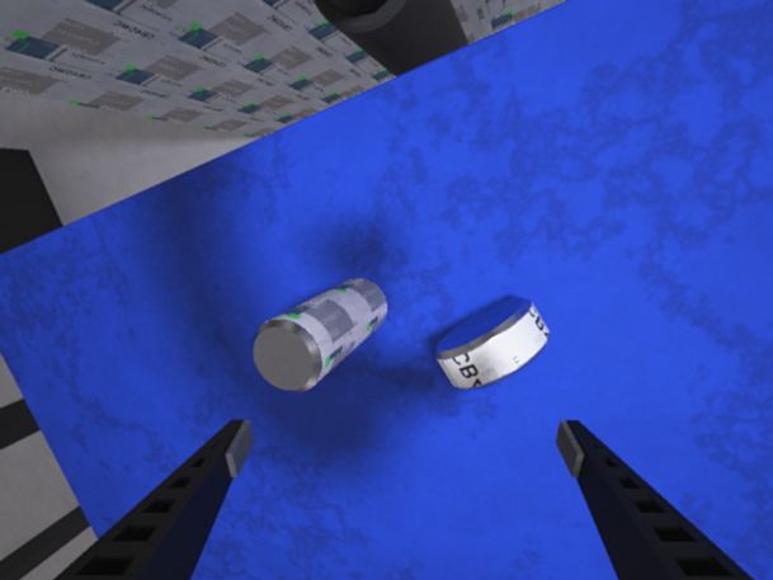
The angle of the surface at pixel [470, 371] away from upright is 73 deg.
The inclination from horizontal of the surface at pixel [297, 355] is 0 deg.
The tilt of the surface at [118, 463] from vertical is 90 deg.
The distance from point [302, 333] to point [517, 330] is 143 millimeters.
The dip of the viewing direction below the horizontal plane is 65 deg.
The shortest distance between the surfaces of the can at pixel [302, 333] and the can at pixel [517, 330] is 59 millimeters.
